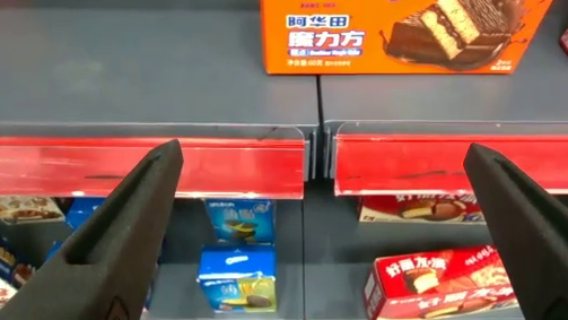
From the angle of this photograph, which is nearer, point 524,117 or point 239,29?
point 524,117

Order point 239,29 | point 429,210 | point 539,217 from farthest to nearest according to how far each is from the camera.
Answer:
point 429,210
point 239,29
point 539,217

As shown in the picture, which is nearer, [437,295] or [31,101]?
[31,101]

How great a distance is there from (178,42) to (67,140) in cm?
11.4

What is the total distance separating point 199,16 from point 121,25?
0.07m

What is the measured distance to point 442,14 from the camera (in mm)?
227

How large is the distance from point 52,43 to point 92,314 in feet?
0.99

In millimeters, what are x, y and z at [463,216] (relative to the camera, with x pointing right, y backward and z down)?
(328, -653, 103)

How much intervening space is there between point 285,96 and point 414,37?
9.4 centimetres

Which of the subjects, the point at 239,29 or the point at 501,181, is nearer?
the point at 501,181

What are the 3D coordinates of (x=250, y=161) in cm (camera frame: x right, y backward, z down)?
(-2.1, -23.9, 0.1)

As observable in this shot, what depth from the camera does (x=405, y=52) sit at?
0.25 m

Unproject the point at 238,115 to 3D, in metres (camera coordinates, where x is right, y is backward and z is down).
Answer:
(-0.029, -0.241, -0.028)

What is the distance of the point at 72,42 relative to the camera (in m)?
0.30

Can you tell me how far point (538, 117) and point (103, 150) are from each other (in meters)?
0.28

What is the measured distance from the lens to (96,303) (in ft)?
0.22

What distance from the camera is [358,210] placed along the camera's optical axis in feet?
2.22

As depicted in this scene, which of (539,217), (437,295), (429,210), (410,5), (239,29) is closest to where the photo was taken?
(539,217)

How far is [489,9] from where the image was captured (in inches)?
8.81

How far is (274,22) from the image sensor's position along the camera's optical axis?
0.761 feet

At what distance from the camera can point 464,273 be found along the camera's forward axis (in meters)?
0.48

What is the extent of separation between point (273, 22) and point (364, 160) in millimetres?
104

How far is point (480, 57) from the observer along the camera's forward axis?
249 mm
